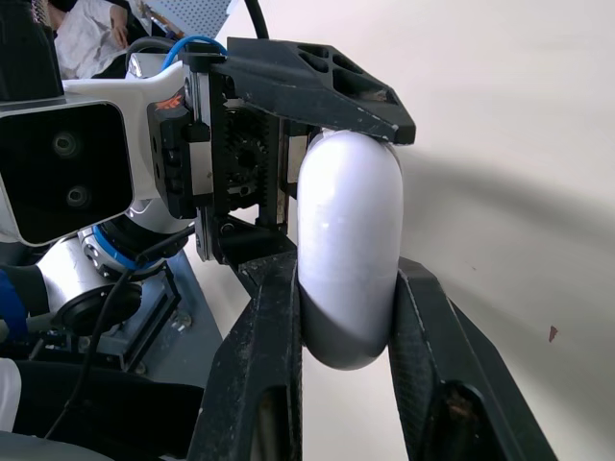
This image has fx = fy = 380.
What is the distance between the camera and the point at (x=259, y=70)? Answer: Roughly 0.09 metres
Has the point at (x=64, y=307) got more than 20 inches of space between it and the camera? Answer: No
